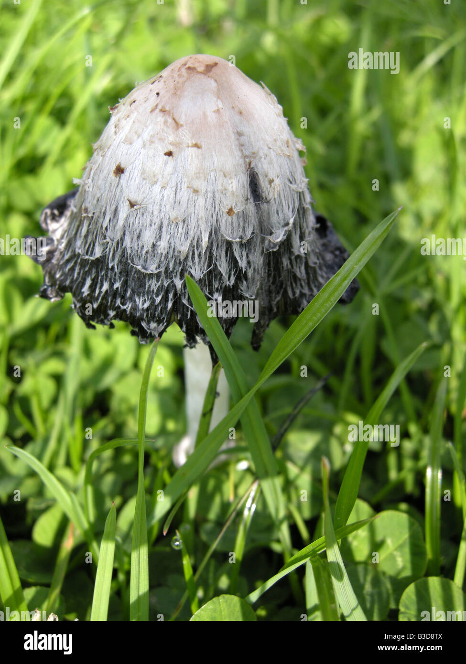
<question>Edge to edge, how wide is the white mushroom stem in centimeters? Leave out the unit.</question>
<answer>1.0</answer>
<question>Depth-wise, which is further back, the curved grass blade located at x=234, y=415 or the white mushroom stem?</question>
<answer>white mushroom stem</answer>
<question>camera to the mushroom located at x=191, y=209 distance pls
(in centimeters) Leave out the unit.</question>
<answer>11.4</answer>
